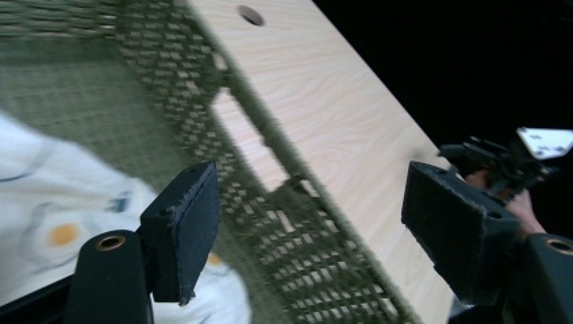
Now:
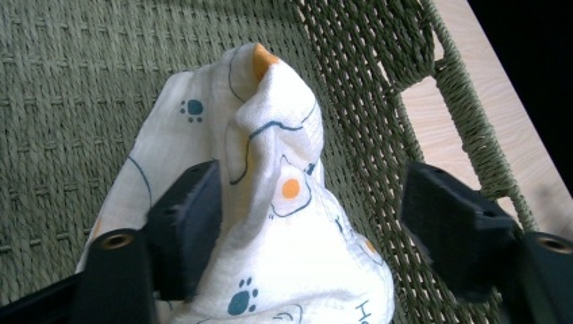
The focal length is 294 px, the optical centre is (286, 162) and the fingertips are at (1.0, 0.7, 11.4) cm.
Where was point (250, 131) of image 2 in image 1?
out of view
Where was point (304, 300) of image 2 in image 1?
out of view
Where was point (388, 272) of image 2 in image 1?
[235, 279]
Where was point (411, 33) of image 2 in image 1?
[198, 49]
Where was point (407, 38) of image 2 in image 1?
[198, 55]
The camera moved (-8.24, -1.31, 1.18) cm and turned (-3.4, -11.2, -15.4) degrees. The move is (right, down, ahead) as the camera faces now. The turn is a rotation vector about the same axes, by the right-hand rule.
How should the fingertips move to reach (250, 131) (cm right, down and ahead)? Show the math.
In image 1: out of view, so can't triangulate
Estimated depth ~ 12.0 cm
Right of the camera = (x - centre x) * depth / focal length = (250 - 286) * 12.0 / 294 = -1.5 cm
Down from the camera = (y - centre y) * depth / focal length = (131 - 162) * 12.0 / 294 = -1.3 cm
From the fingertips = (right, down, depth) - fingertips = (-1.5, -1.3, 12.0) - (1.0, 0.7, 11.4) = (-2.5, -2.0, 0.6) cm
Would closing now pinch that exact spot? maybe
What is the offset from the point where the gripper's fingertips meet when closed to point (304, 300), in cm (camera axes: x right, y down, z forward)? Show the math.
In image 1: out of view, so can't triangulate
Estimated depth ~ 15.4 cm
Right of the camera = (x - centre x) * depth / focal length = (304 - 286) * 15.4 / 294 = 0.9 cm
Down from the camera = (y - centre y) * depth / focal length = (300 - 162) * 15.4 / 294 = 7.2 cm
From the fingertips = (right, down, depth) - fingertips = (0.9, 7.2, 15.4) - (1.0, 0.7, 11.4) = (-0.1, 6.5, 4.0) cm
Would closing now pinch that exact spot? no
